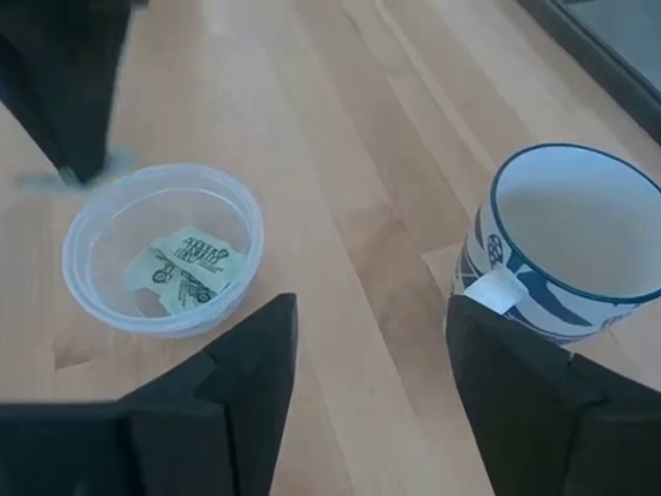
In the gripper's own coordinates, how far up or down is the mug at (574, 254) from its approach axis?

3.0 centimetres down.

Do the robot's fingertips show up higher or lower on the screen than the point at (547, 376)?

Higher.

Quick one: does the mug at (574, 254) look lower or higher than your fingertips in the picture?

Higher.

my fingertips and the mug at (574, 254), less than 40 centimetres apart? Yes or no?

Yes.

